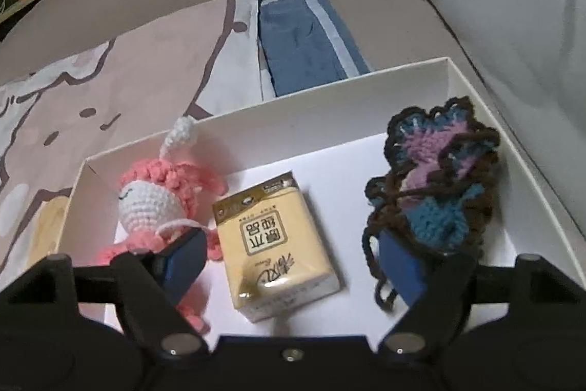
- the tan tissue pack near (278,266) est. width: 0.053 m
- nearer to lens (the white box near (326,134) / the pink crochet doll near (158,194)): the pink crochet doll
- camera-to-tan tissue pack near (278,266) distance: 0.187 m
- the white box near (326,134) to the tan tissue pack near (278,266) straight line: 0.104 m
